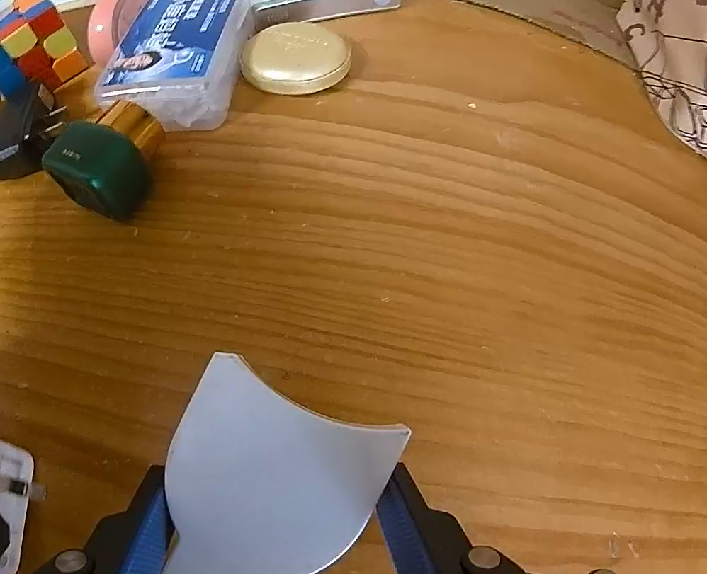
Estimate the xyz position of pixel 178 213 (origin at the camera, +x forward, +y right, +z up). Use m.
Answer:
(0.175, -0.073, 0.033)

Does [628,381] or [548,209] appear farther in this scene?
[548,209]

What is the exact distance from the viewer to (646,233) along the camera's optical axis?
7.52 inches

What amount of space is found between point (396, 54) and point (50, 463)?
0.261m

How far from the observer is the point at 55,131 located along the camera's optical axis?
0.179 metres

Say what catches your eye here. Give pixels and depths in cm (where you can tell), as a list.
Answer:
- dark green case (99,170): 14.1 cm
- clear plastic box (177,53)
- gold compact (295,58): 19.0 cm
- black adapter (14,138): 16.1 cm

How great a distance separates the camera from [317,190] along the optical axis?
18.2 centimetres

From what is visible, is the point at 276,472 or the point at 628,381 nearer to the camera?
the point at 276,472

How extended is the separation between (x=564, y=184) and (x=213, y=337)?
17.6cm

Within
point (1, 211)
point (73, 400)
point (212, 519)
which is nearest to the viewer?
point (212, 519)

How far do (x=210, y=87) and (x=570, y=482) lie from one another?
0.219 meters

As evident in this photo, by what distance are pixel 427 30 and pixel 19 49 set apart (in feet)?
0.760

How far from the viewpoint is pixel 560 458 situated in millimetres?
150

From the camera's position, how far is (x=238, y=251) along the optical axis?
170 millimetres

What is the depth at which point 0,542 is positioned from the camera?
0.305 ft

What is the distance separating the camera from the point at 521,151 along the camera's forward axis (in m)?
0.199

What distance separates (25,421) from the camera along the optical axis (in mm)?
139

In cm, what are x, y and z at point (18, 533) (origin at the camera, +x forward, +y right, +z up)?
(10.5, -12.1, -8.7)
